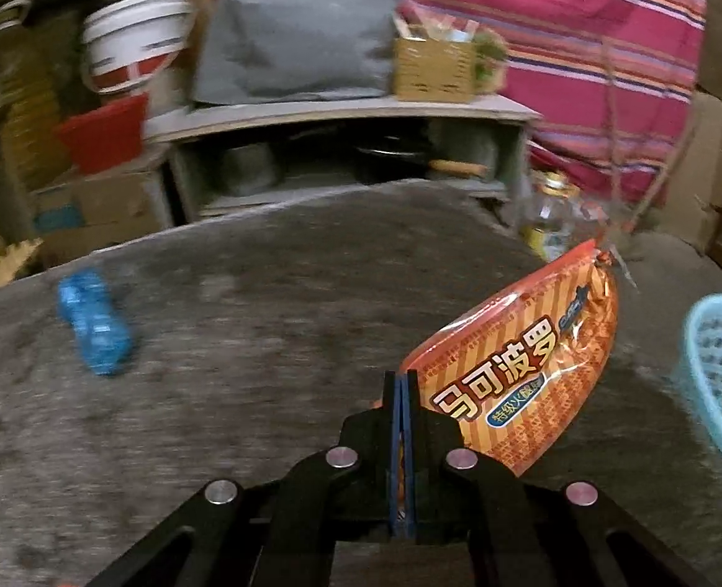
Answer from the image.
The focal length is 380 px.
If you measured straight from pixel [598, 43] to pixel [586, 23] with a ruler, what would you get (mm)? They're about 93 millimeters apart.
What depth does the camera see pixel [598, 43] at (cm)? The depth is 90.8 centimeters.
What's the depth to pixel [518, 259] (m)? The depth is 0.333 meters.
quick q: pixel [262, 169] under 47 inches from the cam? Yep.
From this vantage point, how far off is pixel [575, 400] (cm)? About 12.1 centimeters.
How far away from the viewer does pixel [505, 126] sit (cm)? Roughly 73.2 centimeters.
